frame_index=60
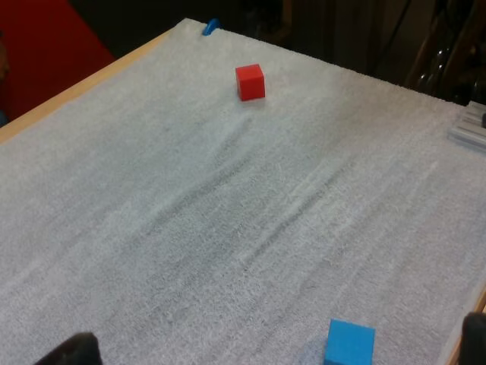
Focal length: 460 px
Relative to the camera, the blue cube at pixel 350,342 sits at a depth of 38.7 cm.
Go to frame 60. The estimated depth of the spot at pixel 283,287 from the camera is 44.5 cm.
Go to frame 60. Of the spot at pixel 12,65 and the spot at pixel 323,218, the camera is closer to the spot at pixel 323,218.
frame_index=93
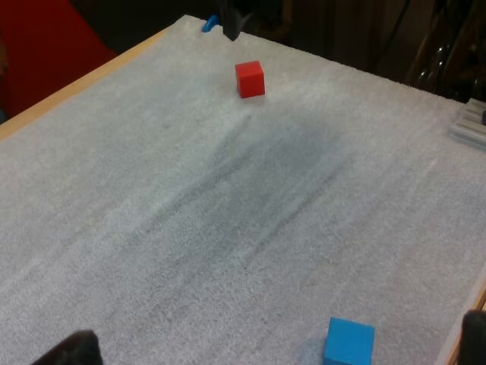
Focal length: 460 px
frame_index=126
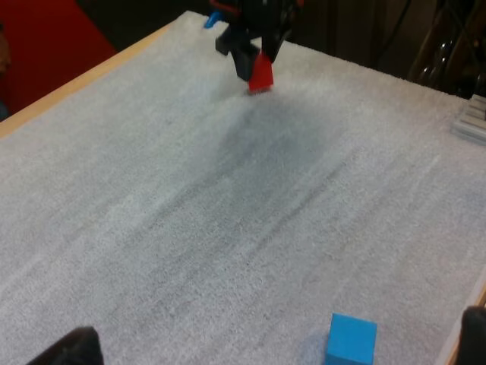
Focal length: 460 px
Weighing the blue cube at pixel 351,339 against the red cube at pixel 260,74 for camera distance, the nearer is the blue cube.
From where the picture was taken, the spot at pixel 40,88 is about 111.5 cm away.
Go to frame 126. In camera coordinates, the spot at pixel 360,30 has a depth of 148.9 cm.
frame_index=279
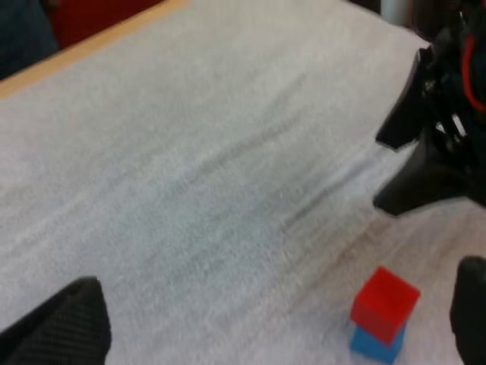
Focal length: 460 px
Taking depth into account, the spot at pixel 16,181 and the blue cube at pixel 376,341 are 42.4 cm apart.
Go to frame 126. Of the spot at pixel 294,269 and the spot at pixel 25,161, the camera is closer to the spot at pixel 294,269.
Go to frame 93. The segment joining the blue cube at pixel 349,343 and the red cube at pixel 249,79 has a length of 38.6 cm.
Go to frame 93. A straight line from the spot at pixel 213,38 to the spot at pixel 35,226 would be 42.0 cm long.
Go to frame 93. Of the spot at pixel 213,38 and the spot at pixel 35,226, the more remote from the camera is the spot at pixel 213,38.
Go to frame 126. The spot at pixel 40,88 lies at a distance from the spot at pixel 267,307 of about 93.0 cm.
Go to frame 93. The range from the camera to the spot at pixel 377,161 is 54.3 cm.
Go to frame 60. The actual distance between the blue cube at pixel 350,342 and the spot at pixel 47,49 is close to 100.9 cm.
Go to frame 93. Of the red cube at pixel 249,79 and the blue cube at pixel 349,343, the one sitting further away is the red cube.
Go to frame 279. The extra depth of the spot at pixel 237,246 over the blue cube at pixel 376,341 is 9.1 cm.
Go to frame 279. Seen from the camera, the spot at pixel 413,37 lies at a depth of 63.8 cm.
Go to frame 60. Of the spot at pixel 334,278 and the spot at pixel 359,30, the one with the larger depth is the spot at pixel 359,30.
